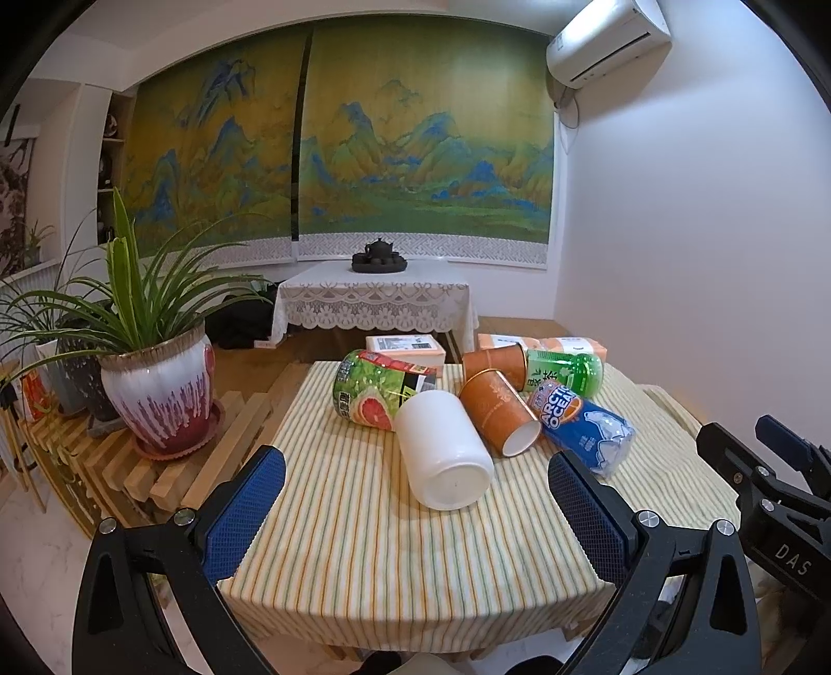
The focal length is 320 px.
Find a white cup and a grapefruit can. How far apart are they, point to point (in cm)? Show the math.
White cup: pixel (448, 462), depth ≈ 23.3 cm
Grapefruit can: pixel (373, 385), depth ≈ 33.2 cm
Offset across the image ≈ 8.6 cm
Depth offset = 33.2 − 23.3 = 9.9 cm
Total distance = √(offset across the image² + depth offset²) = √(8.6² + 9.9²) = 13.1 cm
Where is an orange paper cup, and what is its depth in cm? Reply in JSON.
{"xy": [500, 416], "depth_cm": 32.2}
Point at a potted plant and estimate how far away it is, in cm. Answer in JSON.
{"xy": [162, 317], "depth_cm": 28.3}
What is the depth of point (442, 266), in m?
1.56
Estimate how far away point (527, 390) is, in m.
0.45
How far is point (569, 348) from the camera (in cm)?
50.1
